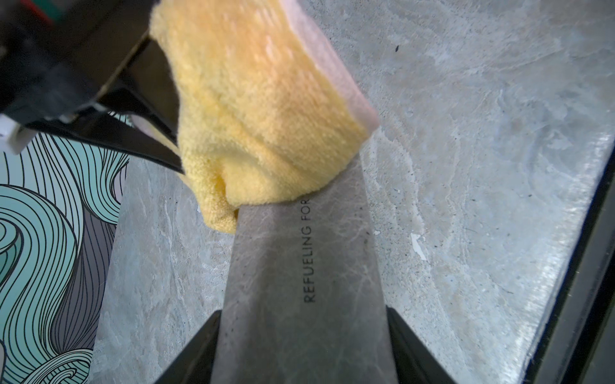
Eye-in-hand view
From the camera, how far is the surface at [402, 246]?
191mm.
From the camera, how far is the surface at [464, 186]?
170mm.
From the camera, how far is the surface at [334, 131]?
75mm.
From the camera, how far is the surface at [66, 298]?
506mm.
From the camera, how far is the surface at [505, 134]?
159mm.
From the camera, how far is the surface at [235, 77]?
63mm.
